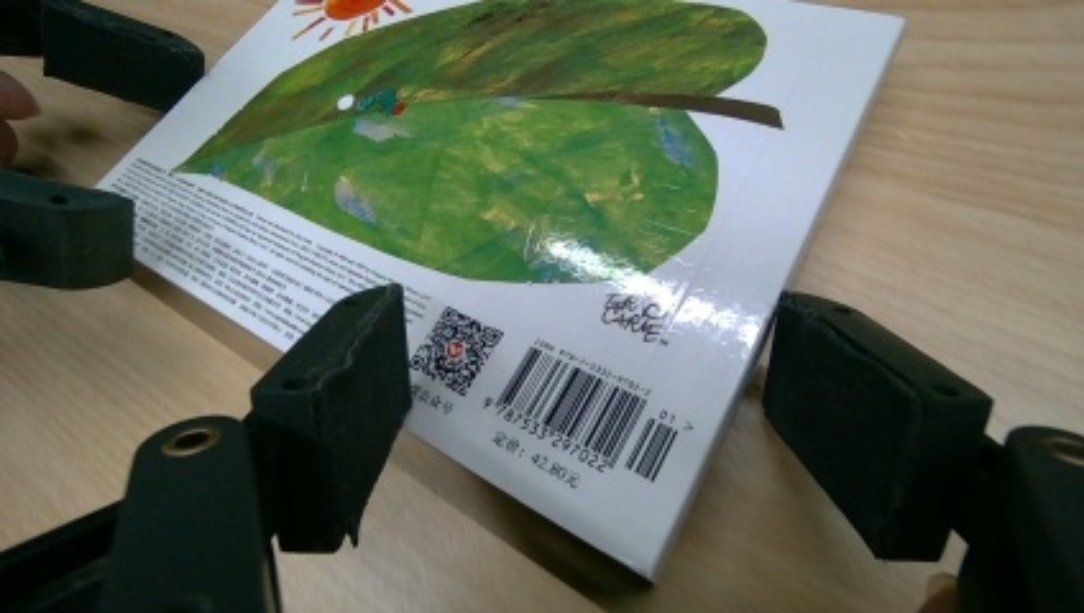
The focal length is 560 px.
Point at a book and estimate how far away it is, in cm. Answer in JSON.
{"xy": [558, 159], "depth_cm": 11.5}
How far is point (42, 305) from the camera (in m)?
0.154
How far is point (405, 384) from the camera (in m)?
0.094
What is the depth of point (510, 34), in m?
0.146
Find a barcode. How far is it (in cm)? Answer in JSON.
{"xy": [584, 409], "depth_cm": 9.0}
